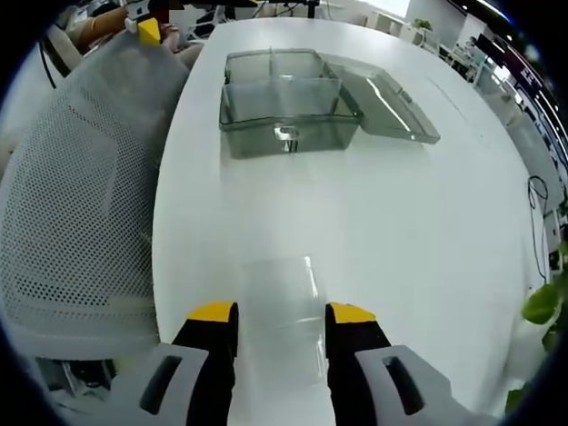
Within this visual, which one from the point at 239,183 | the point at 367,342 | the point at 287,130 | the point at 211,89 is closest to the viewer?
the point at 367,342

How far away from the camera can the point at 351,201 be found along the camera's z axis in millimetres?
156

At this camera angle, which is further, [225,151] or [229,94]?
[225,151]

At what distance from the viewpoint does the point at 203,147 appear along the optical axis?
175mm

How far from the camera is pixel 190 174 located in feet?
0.534

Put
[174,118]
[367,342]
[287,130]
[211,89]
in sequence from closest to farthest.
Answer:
[367,342]
[287,130]
[174,118]
[211,89]

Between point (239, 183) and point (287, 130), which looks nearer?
point (287, 130)

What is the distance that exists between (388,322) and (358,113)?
0.580 ft

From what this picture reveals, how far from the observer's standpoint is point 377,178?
0.544 ft

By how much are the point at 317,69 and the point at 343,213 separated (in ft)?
0.642

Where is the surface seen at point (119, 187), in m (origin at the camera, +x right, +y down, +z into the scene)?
(-0.162, -0.027, 0.137)

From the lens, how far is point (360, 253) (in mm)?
139

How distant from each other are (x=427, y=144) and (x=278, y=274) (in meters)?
0.246

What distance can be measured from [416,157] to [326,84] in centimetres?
13.3

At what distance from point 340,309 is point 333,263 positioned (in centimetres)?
4.7

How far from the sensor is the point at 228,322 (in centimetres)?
8.0

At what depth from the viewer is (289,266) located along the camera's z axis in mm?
135

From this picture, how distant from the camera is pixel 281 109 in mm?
177

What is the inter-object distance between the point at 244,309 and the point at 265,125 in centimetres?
13.3

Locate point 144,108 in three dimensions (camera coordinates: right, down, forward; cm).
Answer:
(-19.4, -14.8, 18.5)

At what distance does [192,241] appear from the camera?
0.457 feet

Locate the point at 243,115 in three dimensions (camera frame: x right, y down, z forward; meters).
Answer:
(-0.041, -0.100, 0.176)

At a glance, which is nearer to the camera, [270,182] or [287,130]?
[287,130]
